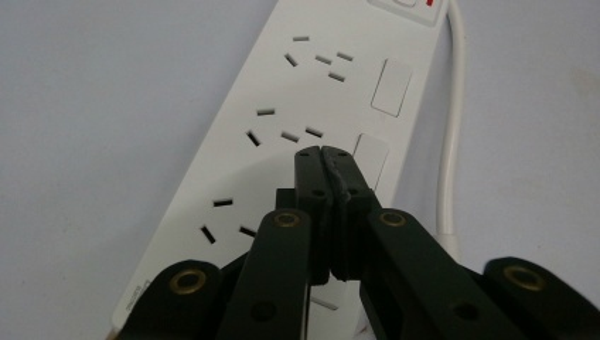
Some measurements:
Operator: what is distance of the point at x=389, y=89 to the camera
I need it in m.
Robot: approximately 0.147 metres
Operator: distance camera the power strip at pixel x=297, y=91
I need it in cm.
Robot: approximately 14.3 centimetres
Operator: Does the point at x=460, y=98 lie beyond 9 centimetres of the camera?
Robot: yes
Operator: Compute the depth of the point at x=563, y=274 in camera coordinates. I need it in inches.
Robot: approximately 6.1 inches
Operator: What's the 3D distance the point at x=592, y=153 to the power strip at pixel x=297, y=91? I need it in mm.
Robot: approximately 174 millimetres
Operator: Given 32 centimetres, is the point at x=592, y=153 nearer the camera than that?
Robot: yes
